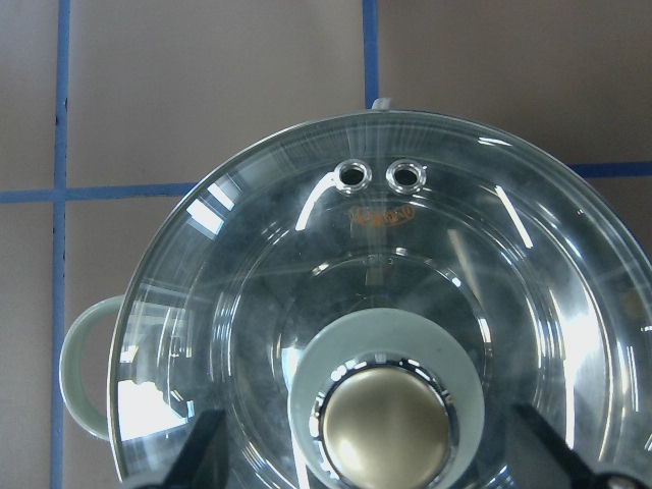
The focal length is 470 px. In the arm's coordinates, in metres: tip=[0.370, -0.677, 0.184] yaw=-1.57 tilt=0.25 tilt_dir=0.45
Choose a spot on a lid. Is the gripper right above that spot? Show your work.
Lid: pixel (359, 316)
Where the gripper would land: (364, 418)
Offset right in the picture ≈ -0.001 m
Offset up in the picture ≈ 0.035 m
Picture right, in the arm's axes = (cos(yaw), sin(yaw)) = (cos(-1.57), sin(-1.57)) = (0.001, -1.000)
Picture up, in the arm's axes = (-sin(yaw), cos(yaw)) = (1.000, 0.001)
Move = offset right × picture right + offset up × picture up = -0.001 × (0.001, -1.000) + 0.035 × (1.000, 0.001) = (0.035, 0.001) m
Goal = tip + move = (0.370, -0.677) + (0.035, 0.001) = (0.405, -0.676) m
Length of the move = √(0.035² + 0.001²) = 0.035 m
Lined up (within 0.02 m)? 0.035 ≥ 0.02, so no
